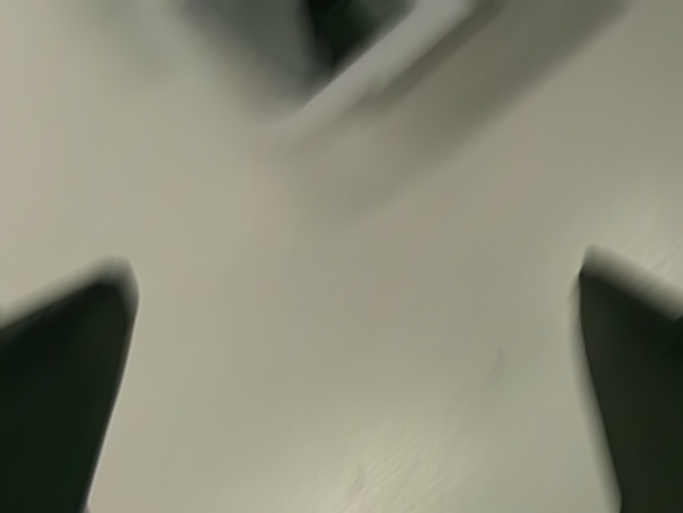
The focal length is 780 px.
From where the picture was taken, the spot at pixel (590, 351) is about 140 millimetres away.
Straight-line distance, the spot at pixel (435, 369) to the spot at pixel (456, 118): 128 millimetres.
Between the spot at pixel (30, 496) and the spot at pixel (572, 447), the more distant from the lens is the spot at pixel (572, 447).
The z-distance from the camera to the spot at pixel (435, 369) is 380 millimetres.
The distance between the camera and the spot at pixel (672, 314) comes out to 112 millimetres.
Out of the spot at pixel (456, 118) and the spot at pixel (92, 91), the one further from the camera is the spot at pixel (92, 91).
